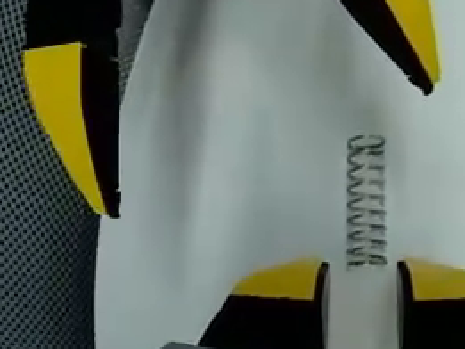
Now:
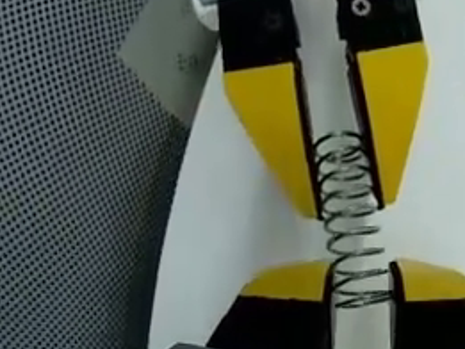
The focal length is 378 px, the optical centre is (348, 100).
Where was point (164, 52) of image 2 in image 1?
hidden
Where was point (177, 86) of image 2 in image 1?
hidden
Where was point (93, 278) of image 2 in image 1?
[44, 303]
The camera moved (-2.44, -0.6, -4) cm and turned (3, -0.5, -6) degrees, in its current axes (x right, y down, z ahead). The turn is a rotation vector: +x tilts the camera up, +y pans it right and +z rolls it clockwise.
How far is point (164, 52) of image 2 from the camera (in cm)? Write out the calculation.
In image 1: hidden, so can't triangulate
Depth by eye ≈ 22.3 cm
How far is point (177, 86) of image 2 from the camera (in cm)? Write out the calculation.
In image 1: hidden, so can't triangulate
Depth by eye ≈ 23.5 cm
